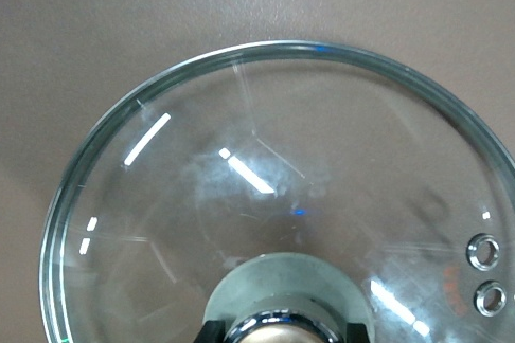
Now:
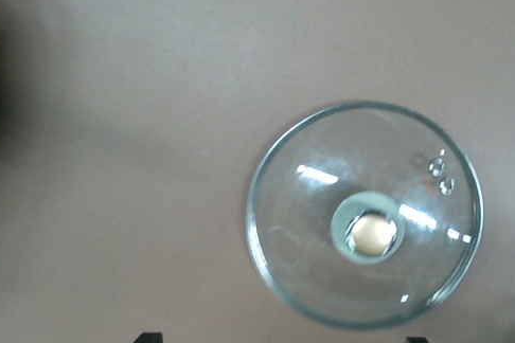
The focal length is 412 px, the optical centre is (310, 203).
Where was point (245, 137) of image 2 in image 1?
[118, 58]
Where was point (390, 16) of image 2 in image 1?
out of view
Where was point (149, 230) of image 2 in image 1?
out of view
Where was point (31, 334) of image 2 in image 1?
out of view
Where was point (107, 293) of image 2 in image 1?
out of view
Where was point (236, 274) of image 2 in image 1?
[32, 307]
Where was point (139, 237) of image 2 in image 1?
out of view
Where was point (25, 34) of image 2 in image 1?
out of view
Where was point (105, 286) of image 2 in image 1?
out of view
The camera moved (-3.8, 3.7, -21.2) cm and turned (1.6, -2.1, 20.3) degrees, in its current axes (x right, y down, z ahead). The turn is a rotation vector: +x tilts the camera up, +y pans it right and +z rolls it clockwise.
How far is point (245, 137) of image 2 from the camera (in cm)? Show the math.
Same point in image 1: (118, 58)
Lens distortion: small
With the camera's turn undone = (118, 58) rotated by (-1.6, 2.1, -20.3) degrees = (102, 144)
Parallax in x = 102 − 245 = -143 px
Pixels from centre = 102 − 310 = -208 px
Depth = (focal length × move right − pixels from centre × move ahead) ÷ parallax = (412 × (-3.8) − (-208) × (-21.2)) ÷ (-143) = (-1565.6 − 4409.6) ÷ (-143) = -5975.2 ÷ (-143) = 41.8 cm
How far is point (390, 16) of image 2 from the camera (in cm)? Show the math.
Same point in image 1: out of view, so can't triangulate
Depth ≈ 39.0 cm
